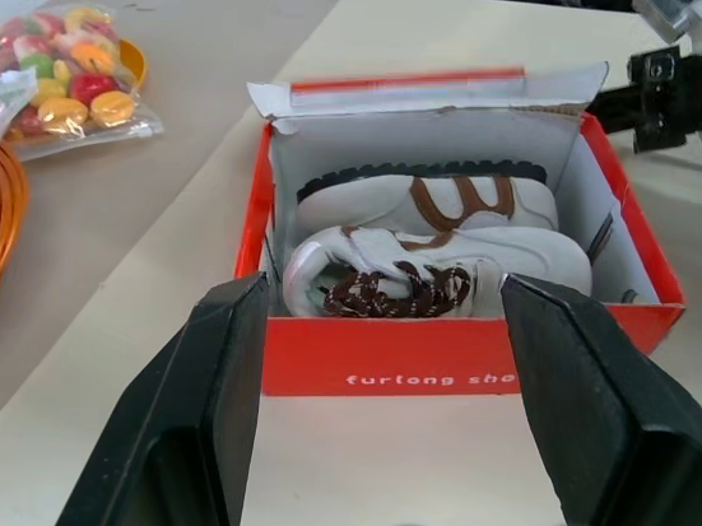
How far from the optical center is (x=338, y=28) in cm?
52.7

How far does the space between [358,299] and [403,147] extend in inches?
4.42

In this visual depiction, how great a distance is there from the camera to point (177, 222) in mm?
357

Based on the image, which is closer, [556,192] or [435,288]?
[435,288]

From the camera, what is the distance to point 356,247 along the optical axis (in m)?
0.231

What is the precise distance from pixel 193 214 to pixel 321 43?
0.250 metres

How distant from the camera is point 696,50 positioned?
28.1 cm

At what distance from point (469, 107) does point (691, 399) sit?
0.778ft

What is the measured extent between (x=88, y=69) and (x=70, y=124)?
0.061 metres

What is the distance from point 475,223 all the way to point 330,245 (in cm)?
7.8

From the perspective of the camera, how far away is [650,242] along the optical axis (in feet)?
0.715

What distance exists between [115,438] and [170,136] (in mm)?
407

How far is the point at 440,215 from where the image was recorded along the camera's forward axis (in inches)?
10.33

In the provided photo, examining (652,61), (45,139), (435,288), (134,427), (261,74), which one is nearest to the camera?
(134,427)

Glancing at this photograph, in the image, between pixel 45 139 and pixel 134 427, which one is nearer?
pixel 134 427

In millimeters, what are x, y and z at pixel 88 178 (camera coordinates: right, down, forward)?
(-209, -67, 398)

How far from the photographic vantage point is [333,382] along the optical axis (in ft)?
0.815

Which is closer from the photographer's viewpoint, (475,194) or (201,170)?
(475,194)

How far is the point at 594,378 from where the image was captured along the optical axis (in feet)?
0.219

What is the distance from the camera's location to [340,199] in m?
0.270

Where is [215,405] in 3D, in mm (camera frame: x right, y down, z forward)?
(-17, 18, 62)

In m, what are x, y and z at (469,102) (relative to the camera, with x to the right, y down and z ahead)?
(0.065, -0.088, 0.278)

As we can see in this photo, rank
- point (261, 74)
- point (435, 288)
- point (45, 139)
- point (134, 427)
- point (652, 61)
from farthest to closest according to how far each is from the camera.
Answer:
point (261, 74) → point (45, 139) → point (652, 61) → point (435, 288) → point (134, 427)
